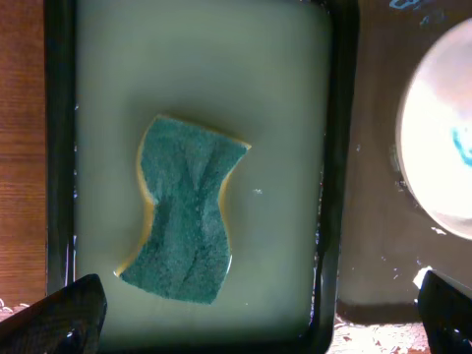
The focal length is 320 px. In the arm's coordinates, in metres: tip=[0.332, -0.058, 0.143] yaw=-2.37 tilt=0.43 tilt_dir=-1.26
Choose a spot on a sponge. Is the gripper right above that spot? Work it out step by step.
Sponge: at (186, 210)
Going straight down, the gripper lands at: (223, 208)
Gap right in the image: about -0.027 m
Gap up in the image: about 0.002 m
Image right, in the arm's axes = (cos(yaw), sin(yaw)) = (cos(-2.37), sin(-2.37)) = (-0.717, -0.697)
Image up, in the arm's axes = (-sin(yaw), cos(yaw)) = (0.697, -0.717)
Move = gap right * image right + gap up * image up = -0.027 * (-0.717, -0.697) + 0.002 * (0.697, -0.717) = (0.021, 0.017) m
Target = tip + move = (0.332, -0.058) + (0.021, 0.017) = (0.353, -0.041) m
Distance to move = sqrt(0.021^2 + 0.017^2) = 0.027 m
Lined up (within 0.02 m)? 0.027 >= 0.02, so no
